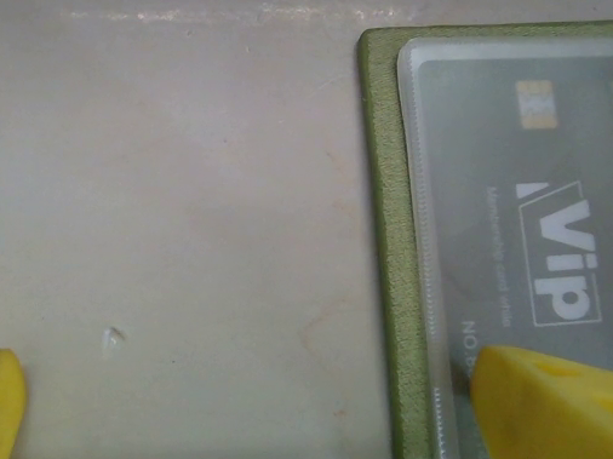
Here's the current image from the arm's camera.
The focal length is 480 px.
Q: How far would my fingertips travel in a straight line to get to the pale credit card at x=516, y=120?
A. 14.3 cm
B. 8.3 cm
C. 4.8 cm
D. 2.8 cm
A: B
